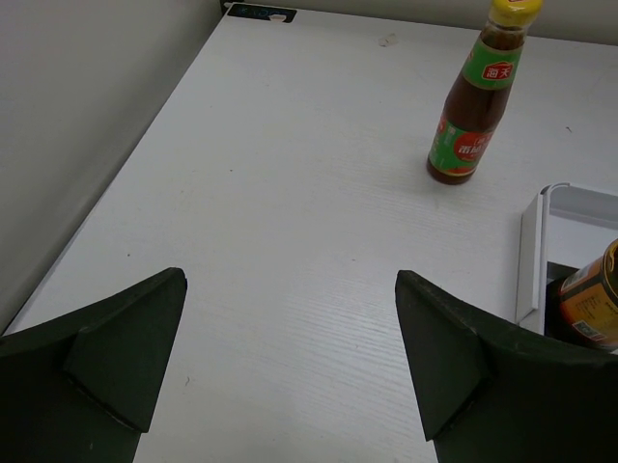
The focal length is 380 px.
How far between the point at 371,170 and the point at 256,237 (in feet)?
0.499

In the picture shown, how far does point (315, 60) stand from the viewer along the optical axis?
53.7 cm

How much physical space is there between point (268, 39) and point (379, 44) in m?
0.166

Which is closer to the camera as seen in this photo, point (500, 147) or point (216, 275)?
point (216, 275)

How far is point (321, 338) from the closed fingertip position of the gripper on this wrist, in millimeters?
213

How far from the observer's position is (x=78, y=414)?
0.270 feet

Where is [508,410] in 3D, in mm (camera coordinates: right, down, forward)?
(37, 31, 67)

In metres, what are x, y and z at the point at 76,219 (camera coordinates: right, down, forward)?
(-0.282, -0.020, 0.471)

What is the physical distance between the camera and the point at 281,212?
416 mm

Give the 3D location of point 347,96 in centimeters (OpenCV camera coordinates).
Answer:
(5.9, -18.1, 49.5)

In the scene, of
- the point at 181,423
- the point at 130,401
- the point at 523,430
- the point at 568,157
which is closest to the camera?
the point at 523,430

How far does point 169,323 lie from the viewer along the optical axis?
5.32 inches

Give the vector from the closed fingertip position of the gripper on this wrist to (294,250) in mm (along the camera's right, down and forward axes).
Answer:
(-2, -1, 242)

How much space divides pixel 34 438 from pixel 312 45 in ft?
1.907

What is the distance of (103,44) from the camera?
455 mm

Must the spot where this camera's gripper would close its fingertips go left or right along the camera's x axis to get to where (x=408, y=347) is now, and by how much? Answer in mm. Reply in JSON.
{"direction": "right", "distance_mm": 42}

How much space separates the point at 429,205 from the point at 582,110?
0.241 meters

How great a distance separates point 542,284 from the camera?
1.014ft

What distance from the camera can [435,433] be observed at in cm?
10.4

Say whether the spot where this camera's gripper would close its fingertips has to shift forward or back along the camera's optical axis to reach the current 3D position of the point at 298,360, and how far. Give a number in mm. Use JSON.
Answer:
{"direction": "forward", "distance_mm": 189}

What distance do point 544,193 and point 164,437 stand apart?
40.6cm

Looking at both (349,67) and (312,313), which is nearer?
(312,313)

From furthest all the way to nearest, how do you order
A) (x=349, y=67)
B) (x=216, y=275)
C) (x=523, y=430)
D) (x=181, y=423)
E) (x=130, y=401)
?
(x=349, y=67), (x=216, y=275), (x=181, y=423), (x=130, y=401), (x=523, y=430)

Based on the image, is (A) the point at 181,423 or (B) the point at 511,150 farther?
(B) the point at 511,150

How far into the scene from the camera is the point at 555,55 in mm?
502

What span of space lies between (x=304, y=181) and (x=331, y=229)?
0.069 meters

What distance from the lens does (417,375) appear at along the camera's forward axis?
0.394 ft
